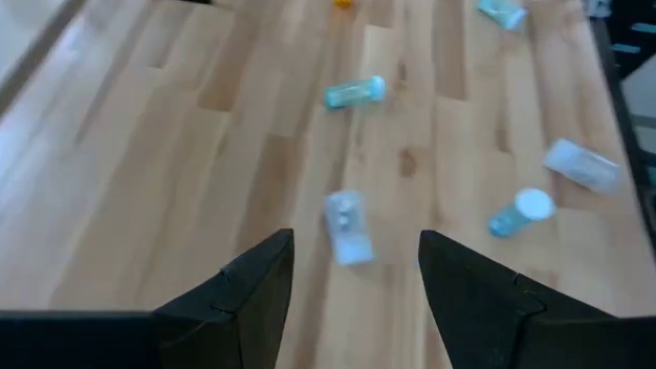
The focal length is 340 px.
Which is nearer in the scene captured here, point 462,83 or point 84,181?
point 84,181

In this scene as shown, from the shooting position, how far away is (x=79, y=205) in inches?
12.28

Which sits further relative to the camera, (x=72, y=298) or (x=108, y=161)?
(x=108, y=161)

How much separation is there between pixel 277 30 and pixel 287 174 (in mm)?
204

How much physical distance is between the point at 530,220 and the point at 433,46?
0.264 metres

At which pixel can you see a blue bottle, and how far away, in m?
[354,92], 0.376 m

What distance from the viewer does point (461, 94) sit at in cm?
40.5

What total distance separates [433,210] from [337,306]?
133mm

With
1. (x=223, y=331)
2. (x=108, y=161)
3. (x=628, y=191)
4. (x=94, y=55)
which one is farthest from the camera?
(x=94, y=55)

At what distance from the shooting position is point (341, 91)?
1.226 feet

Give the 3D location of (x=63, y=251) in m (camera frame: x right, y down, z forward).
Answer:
(-0.229, 0.058, 0.294)

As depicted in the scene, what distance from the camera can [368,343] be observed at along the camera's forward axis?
279 mm

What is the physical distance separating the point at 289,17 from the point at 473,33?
247 mm

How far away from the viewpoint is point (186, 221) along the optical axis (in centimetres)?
31.3

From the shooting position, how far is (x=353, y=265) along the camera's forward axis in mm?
307

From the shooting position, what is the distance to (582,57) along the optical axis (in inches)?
17.73

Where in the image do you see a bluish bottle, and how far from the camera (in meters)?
(347, 226), 0.297 meters

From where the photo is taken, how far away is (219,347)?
4.8cm

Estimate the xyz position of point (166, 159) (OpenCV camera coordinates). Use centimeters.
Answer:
(-16.1, -2.4, 33.9)
